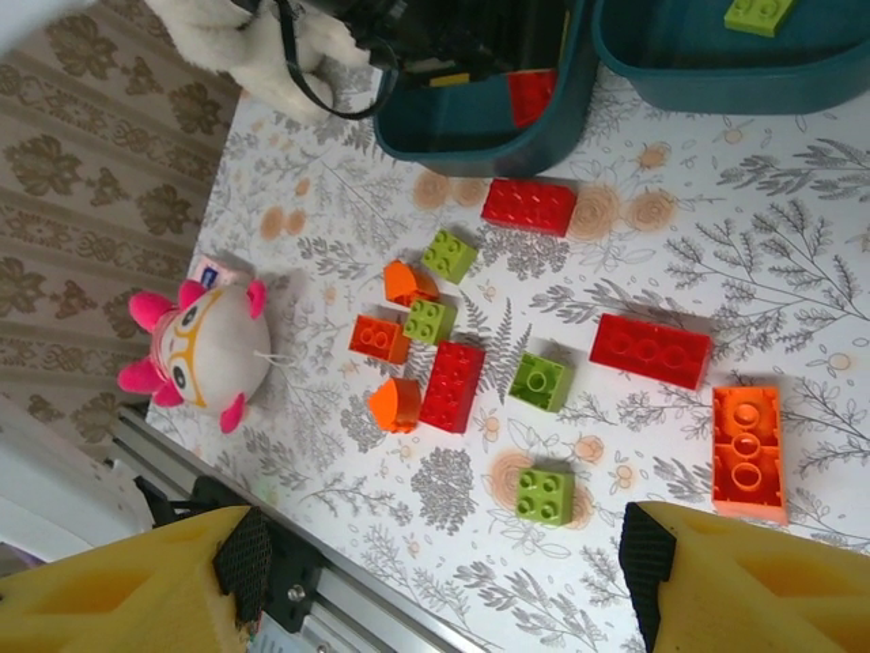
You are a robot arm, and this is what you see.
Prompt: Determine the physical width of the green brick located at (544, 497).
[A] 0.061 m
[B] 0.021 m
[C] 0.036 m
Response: C

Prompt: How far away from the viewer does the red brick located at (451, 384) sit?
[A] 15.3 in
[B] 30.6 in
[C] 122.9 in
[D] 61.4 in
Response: A

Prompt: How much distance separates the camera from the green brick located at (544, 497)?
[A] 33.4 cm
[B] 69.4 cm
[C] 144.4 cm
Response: A

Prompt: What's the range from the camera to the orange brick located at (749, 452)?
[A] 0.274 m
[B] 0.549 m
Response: A

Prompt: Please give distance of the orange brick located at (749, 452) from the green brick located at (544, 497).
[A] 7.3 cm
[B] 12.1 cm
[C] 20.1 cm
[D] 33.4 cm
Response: B

